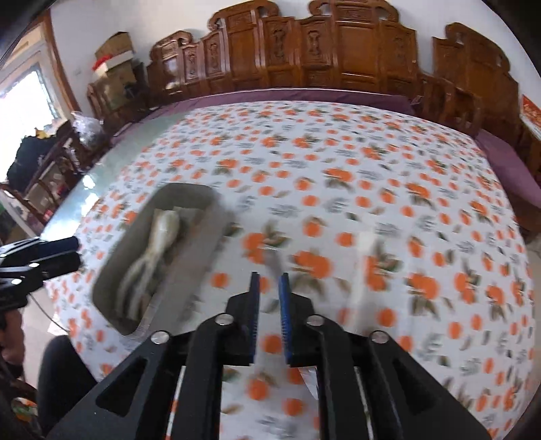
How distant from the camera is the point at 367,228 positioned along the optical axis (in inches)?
9.67

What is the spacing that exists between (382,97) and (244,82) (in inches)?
34.20

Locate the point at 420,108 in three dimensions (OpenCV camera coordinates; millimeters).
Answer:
(715, -568, 667)

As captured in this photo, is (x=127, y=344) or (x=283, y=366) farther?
(x=127, y=344)

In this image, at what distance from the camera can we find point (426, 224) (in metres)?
0.231

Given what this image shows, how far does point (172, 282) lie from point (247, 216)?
14.1cm

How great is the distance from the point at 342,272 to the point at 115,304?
0.303 meters

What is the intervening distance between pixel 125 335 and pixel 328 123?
53.8cm

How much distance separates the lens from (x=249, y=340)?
0.235 ft

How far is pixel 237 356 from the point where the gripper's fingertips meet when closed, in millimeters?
66

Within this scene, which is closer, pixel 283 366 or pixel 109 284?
pixel 283 366

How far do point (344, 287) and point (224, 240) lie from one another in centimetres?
16.1

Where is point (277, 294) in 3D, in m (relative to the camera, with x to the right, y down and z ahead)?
(0.009, 0.070, 0.216)

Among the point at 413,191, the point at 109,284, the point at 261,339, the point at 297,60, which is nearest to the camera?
the point at 261,339

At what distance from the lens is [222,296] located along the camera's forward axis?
22.3cm

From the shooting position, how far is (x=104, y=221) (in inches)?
14.16

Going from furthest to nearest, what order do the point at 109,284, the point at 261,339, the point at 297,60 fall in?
the point at 297,60 > the point at 109,284 > the point at 261,339

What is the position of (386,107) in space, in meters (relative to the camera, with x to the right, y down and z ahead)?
(0.547, -0.565, 0.737)

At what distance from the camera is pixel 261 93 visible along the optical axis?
3.348ft

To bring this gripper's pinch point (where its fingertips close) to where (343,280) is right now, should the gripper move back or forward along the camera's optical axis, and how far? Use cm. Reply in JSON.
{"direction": "forward", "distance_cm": 8.2}

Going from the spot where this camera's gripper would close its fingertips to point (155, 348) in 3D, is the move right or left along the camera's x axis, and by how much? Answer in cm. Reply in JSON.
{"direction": "left", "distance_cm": 4.2}

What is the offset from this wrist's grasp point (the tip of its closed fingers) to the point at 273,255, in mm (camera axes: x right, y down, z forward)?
(3, -4, 117)

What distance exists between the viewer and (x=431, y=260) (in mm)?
200

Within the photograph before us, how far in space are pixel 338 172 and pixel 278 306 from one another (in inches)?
9.02

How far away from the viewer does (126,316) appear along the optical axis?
216mm

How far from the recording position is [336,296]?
0.202 meters

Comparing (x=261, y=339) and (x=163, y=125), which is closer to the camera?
(x=261, y=339)
